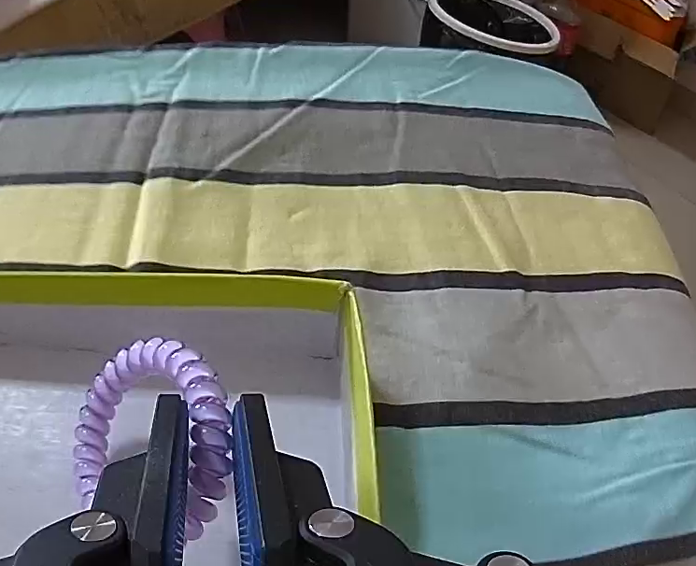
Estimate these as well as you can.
1. checking depth order, point [162, 536] or point [417, 66] nearer the camera?
The nearer one is point [162, 536].
2. distance point [417, 66] and point [314, 362]
Straight line: 18.4 cm.
3. Is it the case that point [241, 205] is closer to the camera than point [573, 365]?
No
4. If you measured from the camera, how much farther would point [480, 323] be than point [67, 439]?
About 4.5 cm.
5. Checking: how far is point [314, 362] from my camera right now?
I'd say 16.8 cm.
6. Could you tell me how far apart point [573, 365] and point [162, 536] really are?
The distance is about 15.2 cm.
7. Give an estimate of the distance between point [480, 323] and point [67, 439].
My estimate is 13.5 cm.
